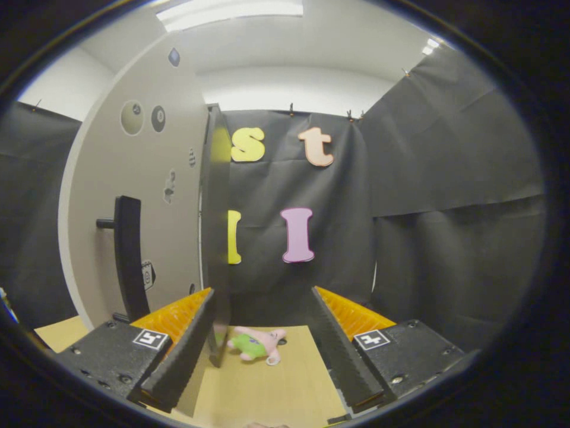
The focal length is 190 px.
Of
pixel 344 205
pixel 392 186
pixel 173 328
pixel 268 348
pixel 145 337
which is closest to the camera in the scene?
pixel 145 337

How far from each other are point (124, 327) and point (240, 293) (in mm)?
901

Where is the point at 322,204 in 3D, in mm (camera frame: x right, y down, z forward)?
(184, -53, 948)

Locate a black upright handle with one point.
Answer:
(127, 255)

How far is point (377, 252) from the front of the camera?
915 mm

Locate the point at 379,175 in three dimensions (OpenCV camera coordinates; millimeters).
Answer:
(485, -227, 890)

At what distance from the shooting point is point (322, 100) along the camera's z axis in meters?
1.086

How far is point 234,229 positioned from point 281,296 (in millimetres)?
446

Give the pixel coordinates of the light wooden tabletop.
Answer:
(267, 386)

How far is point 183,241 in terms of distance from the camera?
1.129 feet

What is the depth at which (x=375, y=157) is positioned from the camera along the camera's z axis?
0.911 meters

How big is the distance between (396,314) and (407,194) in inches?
24.02

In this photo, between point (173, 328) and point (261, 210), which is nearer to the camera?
point (173, 328)

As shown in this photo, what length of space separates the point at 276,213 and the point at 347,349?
86.7 cm

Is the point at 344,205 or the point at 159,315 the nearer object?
the point at 159,315

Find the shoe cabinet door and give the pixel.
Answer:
[142,196]

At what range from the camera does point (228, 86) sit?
107.7 cm

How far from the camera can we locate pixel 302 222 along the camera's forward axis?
921 millimetres

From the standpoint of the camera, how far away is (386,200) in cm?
84.6

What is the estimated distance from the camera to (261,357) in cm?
48.1
